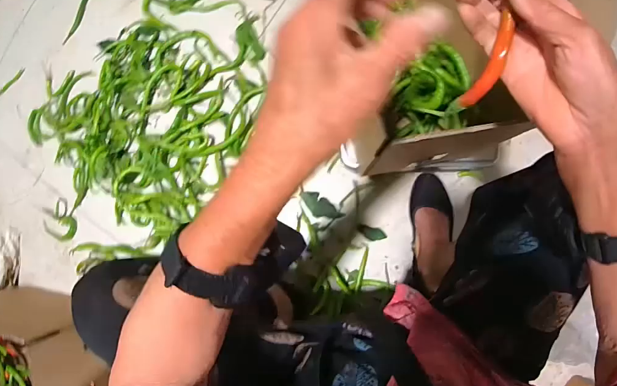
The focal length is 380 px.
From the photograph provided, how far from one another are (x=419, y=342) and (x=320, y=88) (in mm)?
314

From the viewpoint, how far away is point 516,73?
0.684 ft

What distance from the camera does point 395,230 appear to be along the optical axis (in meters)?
0.725

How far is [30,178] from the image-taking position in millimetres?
796

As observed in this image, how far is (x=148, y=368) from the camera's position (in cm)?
23.2

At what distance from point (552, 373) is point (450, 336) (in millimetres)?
577

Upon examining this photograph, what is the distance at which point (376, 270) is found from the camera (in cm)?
72.7

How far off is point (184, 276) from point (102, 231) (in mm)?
700

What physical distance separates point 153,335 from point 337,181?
55.0cm

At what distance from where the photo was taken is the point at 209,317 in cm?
23.5

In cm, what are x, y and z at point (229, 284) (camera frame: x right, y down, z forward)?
(-5.0, 5.7, 23.1)

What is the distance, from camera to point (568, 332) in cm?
37.8

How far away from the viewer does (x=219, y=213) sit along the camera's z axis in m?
0.210

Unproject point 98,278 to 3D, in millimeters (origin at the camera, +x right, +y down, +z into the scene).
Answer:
(-227, 88, 352)

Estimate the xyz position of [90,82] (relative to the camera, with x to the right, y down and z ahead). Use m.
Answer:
(-0.544, -0.280, 0.801)

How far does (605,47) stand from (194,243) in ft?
0.880

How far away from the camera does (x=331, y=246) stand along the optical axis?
2.406 feet
